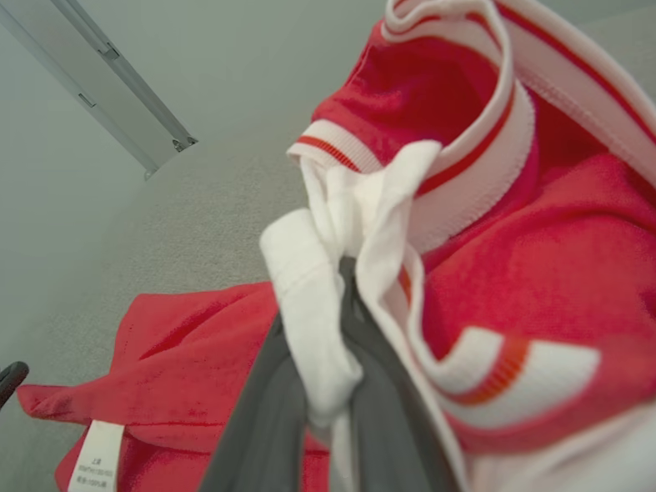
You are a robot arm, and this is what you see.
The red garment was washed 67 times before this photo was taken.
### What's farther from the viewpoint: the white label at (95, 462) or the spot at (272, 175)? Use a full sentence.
In this photo, of the white label at (95, 462) and the spot at (272, 175), the more distant one is the spot at (272, 175).

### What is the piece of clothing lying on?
A grey surface

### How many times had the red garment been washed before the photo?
67 times

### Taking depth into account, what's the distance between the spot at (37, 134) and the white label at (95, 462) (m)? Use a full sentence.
The straight-line distance between the spot at (37, 134) and the white label at (95, 462) is 0.841 metres.

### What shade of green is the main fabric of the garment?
The main fabric isn't green; it is red.

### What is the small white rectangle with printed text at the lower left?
It is a label attached to the red garment.

